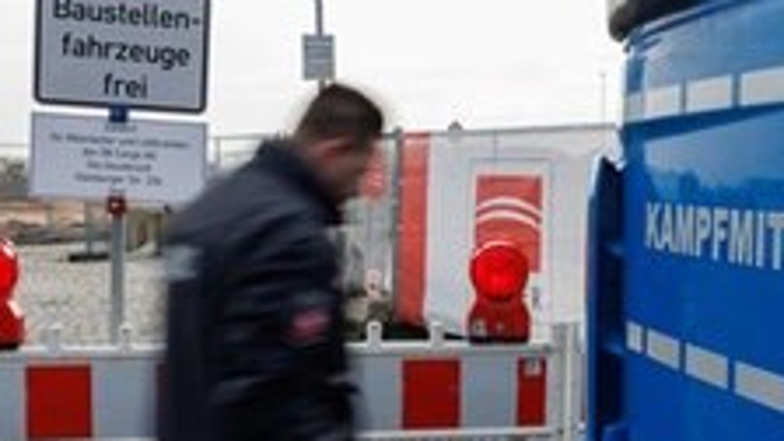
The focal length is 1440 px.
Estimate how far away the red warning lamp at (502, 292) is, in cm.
516.0
